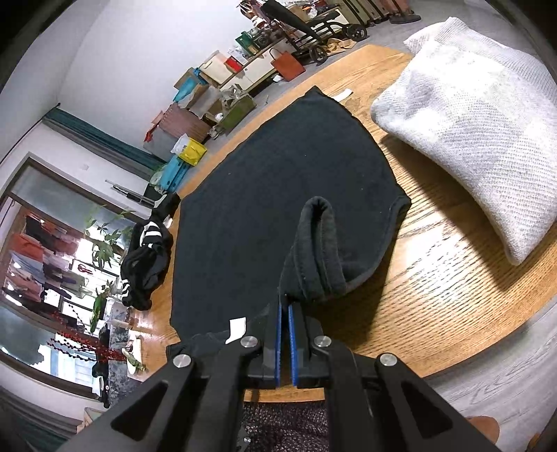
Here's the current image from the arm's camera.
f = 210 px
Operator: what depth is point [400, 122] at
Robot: 6.4 inches
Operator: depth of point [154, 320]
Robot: 19.3 inches
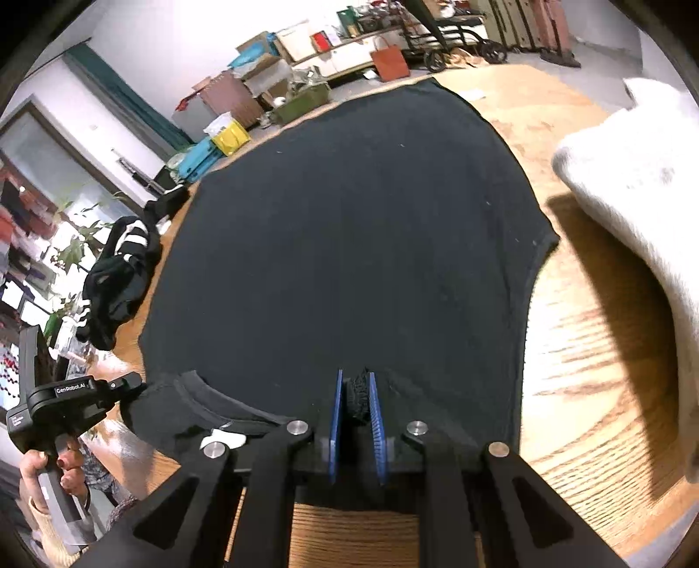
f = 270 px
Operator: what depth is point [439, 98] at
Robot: 10.7 inches
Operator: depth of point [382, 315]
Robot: 6.7 inches
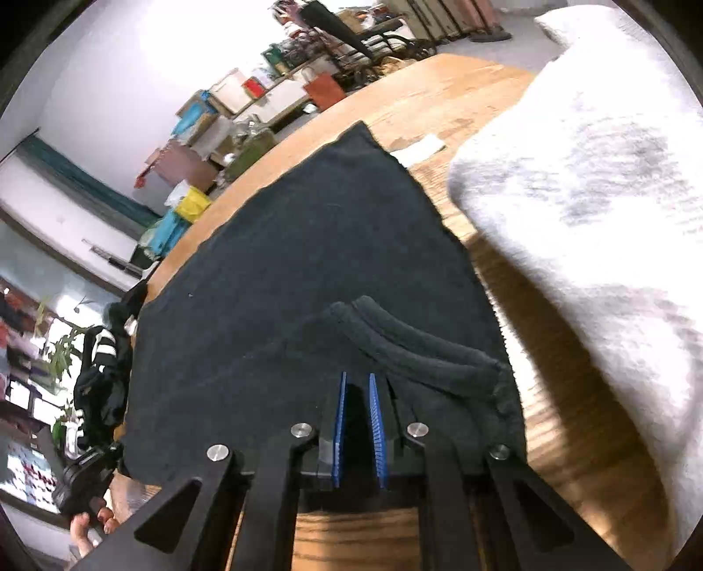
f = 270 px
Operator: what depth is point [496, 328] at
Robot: 4.3 inches
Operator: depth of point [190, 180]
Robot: 72.5 inches
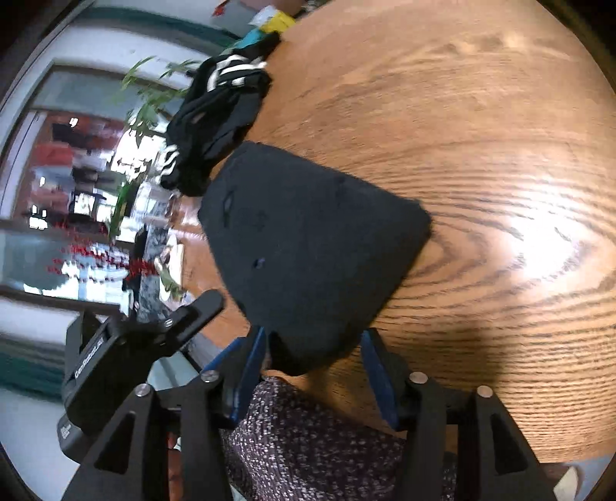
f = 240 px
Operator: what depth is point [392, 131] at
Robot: 5.4 inches
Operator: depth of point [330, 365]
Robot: 5.9 inches
